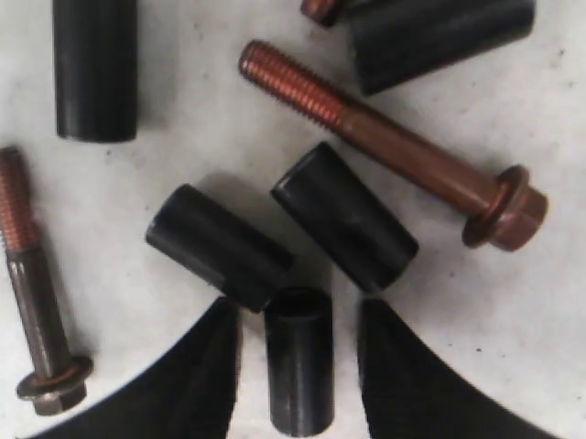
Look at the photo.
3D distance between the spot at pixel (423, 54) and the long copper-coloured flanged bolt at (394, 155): 2.2 cm
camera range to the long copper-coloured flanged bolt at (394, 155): 10.1 cm
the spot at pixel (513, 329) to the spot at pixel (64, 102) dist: 12.4 cm
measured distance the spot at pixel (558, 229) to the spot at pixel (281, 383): 7.9 cm
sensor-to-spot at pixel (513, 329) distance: 11.9 cm
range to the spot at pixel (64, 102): 10.4 cm
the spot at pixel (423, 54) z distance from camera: 9.1 cm
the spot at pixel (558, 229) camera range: 11.0 cm
